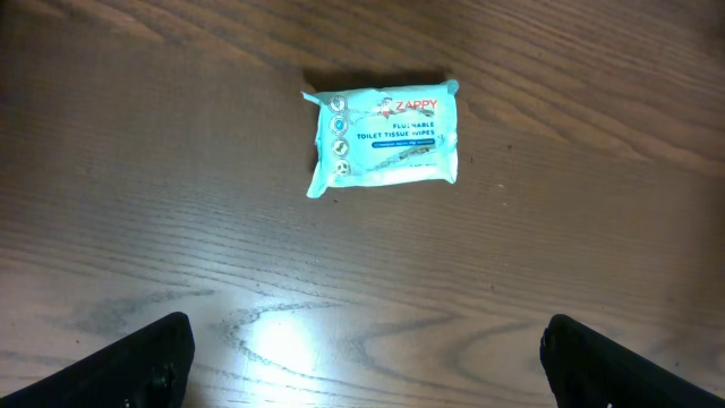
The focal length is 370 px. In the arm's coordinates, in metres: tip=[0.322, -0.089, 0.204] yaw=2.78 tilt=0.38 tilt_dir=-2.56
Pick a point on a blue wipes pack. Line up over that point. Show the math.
Blue wipes pack: pixel (386, 141)
Where the gripper would land: (303, 207)
Error right in the image ~ 0.060 m
Error up in the image ~ 0.055 m
Image right, in the arm's axes = (cos(yaw), sin(yaw)) = (cos(2.78), sin(2.78)) = (-0.935, 0.354)
Image up, in the arm's axes = (-sin(yaw), cos(yaw)) = (-0.354, -0.935)
Move = error right * image right + error up * image up = 0.060 * (-0.935, 0.354) + 0.055 * (-0.354, -0.935) = (-0.076, -0.030) m
Goal = tip + move = (0.322, -0.089) + (-0.076, -0.030) = (0.246, -0.119) m
Length of the move = sqrt((-0.076)**2 + (-0.030)**2) = 0.082 m
Lined up already (within 0.02 m)? 0.082 >= 0.02, so no
